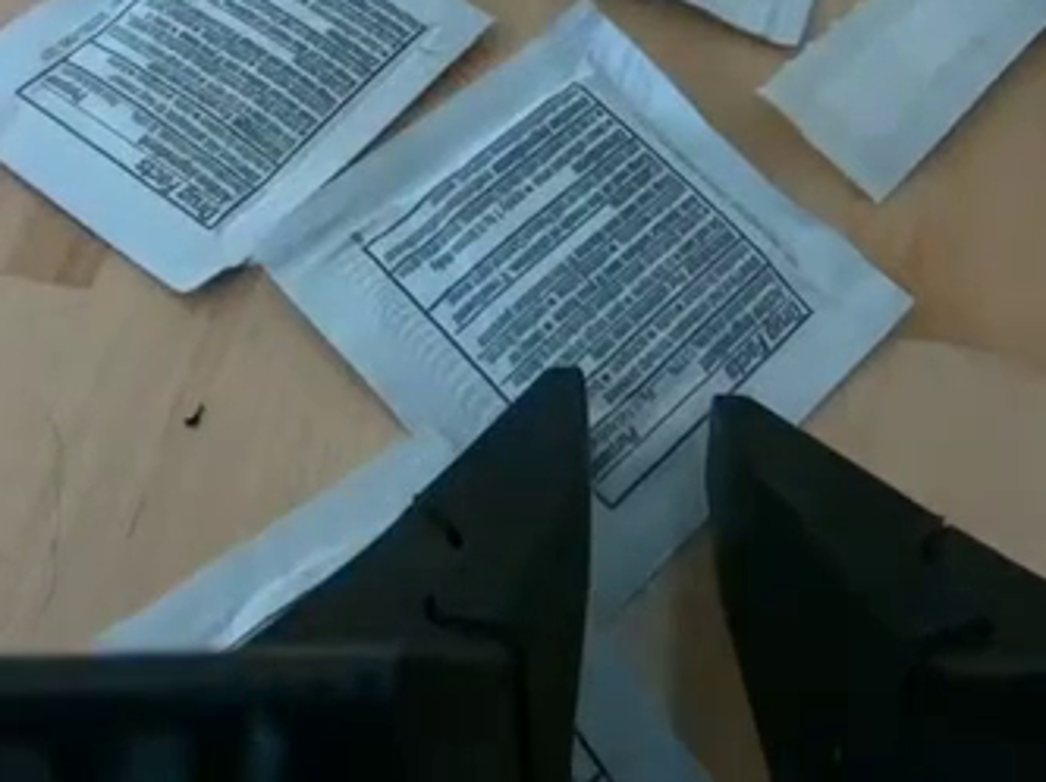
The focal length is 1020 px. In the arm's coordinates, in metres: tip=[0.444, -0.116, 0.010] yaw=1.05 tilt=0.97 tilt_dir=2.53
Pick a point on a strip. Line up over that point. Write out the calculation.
Strip: pixel (899, 67)
Spot straight below the gripper: (649, 437)
Error right in the image ≈ 0.038 m
Error up in the image ≈ 0.055 m
Image right, in the arm's axes = (cos(yaw), sin(yaw)) = (cos(1.05), sin(1.05)) = (0.498, 0.867)
Image up, in the arm's axes = (-sin(yaw), cos(yaw)) = (-0.867, 0.498)
Move = error right × image right + error up × image up = 0.038 × (0.498, 0.867) + 0.055 × (-0.867, 0.498) = (-0.029, 0.060) m
New position = tip + move = (0.444, -0.116) + (-0.029, 0.060) = (0.415, -0.056) m
Distance to move = √((-0.029)² + 0.060²) = 0.067 m
Lined up already (within 0.02 m)? 0.067 ≥ 0.02, so no
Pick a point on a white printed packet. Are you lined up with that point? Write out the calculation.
White printed packet: pixel (186, 89)
Spot straight below the gripper: (649, 437)
Error right in the image ≈ -0.057 m
Error up in the image ≈ 0.046 m
Image right, in the arm's axes = (cos(yaw), sin(yaw)) = (cos(1.05), sin(1.05)) = (0.498, 0.867)
Image up, in the arm's axes = (-sin(yaw), cos(yaw)) = (-0.867, 0.498)
Move = error right × image right + error up × image up = -0.057 × (0.498, 0.867) + 0.046 × (-0.867, 0.498) = (-0.068, -0.027) m
New position = tip + move = (0.444, -0.116) + (-0.068, -0.027) = (0.376, -0.143) m
Distance to move = √((-0.068)² + (-0.027)²) = 0.073 m
Lined up (within 0.02 m)? 0.073 ≥ 0.02, so no
